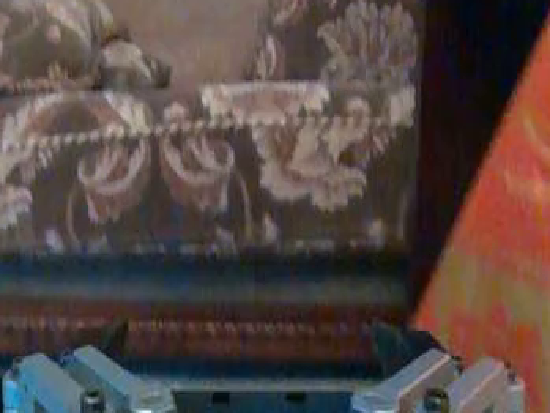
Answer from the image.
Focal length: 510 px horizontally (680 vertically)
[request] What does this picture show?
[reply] A blurry close view of what looks like a sofa or other upholstered furniture in dark floral fabric, with an orange-red surface on the right and a gripper's grey fingers along the bottom.
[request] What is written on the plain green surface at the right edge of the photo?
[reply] The surface at the right edge isn't plain green; it is orange-red with yellowish patches.
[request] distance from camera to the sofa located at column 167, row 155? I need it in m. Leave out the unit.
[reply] 0.894
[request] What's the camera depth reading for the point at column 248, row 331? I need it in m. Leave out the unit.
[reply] 1.027
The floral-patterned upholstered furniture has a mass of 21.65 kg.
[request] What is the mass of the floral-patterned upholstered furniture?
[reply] The floral-patterned upholstered furniture has a mass of 21.65 kg.
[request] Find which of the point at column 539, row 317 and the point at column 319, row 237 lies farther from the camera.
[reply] point at column 319, row 237
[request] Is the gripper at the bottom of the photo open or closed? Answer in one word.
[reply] Open
